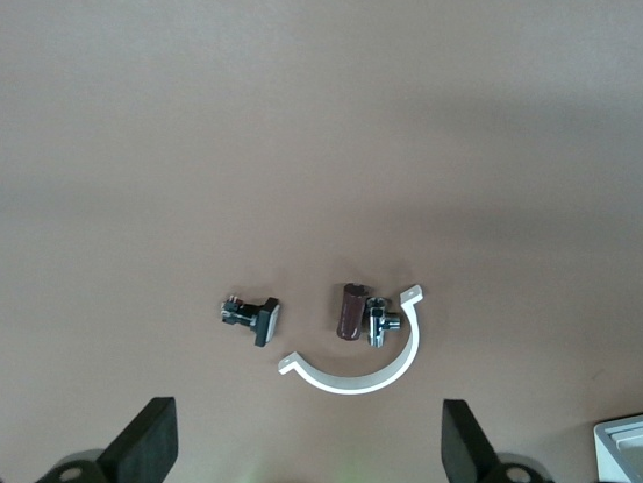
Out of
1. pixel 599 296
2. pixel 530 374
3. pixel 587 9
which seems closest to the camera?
pixel 587 9

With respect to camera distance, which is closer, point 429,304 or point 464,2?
point 464,2

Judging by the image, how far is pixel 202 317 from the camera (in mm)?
551

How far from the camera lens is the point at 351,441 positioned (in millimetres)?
614

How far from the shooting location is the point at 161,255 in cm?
52.3

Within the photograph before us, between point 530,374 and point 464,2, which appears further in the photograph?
point 530,374

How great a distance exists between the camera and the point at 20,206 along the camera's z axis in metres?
0.51

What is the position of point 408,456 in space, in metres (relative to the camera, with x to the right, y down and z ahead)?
(0.123, 0.303, 0.620)

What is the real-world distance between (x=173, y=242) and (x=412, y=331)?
0.958 feet

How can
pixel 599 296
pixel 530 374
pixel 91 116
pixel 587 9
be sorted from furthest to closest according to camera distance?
1. pixel 530 374
2. pixel 599 296
3. pixel 91 116
4. pixel 587 9

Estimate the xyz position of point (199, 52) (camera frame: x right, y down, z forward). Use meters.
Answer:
(-0.117, -0.181, 0.442)

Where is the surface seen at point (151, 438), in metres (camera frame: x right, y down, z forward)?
(-0.049, 0.057, 0.130)

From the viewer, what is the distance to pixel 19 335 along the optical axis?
57.3 centimetres

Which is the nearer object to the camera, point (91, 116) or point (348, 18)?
point (348, 18)

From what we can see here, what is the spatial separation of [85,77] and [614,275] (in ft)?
2.00

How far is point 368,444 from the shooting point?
614 mm

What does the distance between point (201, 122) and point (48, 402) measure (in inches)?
17.43

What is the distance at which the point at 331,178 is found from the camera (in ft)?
1.58

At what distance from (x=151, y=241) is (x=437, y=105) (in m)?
0.34

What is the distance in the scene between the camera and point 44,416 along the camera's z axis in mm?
620

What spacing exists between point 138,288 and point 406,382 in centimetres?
35.1

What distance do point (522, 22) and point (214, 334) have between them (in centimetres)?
47.4

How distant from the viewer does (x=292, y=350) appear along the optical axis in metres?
0.56
